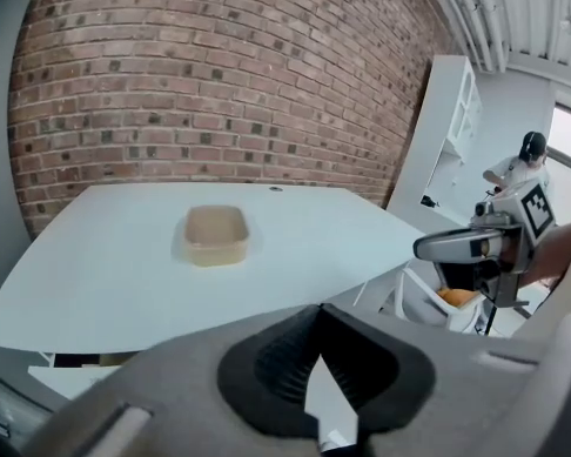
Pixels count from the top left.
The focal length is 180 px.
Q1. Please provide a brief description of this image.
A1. A wrist or hand-held gripper camera overlooks a white table bearing a single beige container, with a brick wall behind it and, to the right, another gripper device and a person wearing headphones or similar black headgear.

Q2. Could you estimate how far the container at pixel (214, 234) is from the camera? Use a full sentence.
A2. The photo places the container at pixel (214, 234) at a depth of 0.405m.

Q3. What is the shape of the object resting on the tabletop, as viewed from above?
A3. Rectangular with rounded corners

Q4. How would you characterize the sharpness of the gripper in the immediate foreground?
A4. Blurry and out of focus

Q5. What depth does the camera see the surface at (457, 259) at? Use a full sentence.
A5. The scene depth at the surface at (457, 259) is 0.142m.

